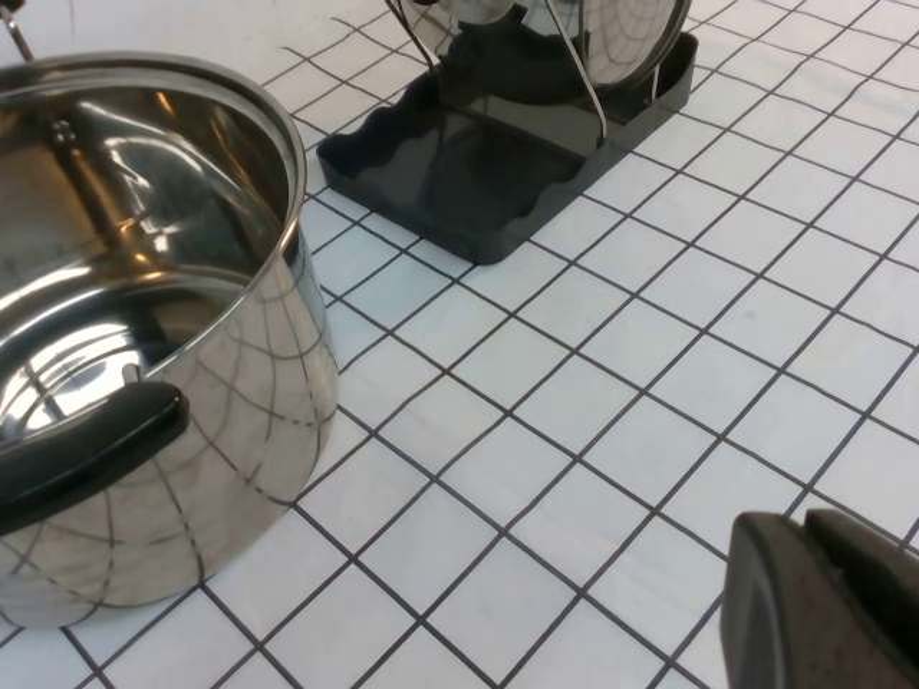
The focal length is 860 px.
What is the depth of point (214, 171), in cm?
41.2
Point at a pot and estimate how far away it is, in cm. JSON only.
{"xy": [167, 366], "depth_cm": 26.9}
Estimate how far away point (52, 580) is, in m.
0.313
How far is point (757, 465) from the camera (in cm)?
36.9
